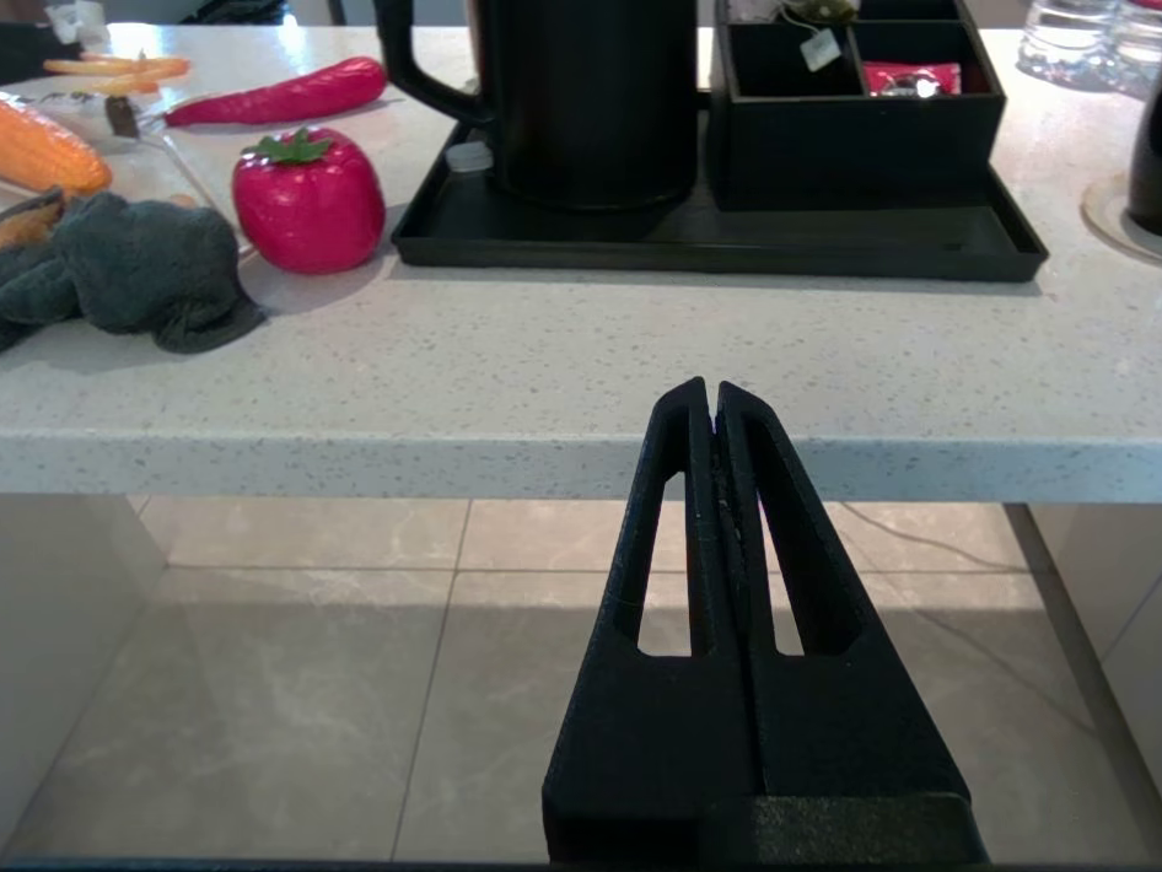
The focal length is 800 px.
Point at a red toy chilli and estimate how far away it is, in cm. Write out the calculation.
Position in the image: (306, 186)
Edge pixels: (240, 220), (379, 184)
Size in pixels = √((379 − 240)² + (220 − 184)²) = 144 px
Physical size ≈ 7.1 cm
Distance from the camera = focal length × physical size / size in pixels = 800 × 7.1 / 144 = 39.4 cm
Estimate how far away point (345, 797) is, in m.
1.108
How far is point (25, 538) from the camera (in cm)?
111.2
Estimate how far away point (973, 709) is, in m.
1.116
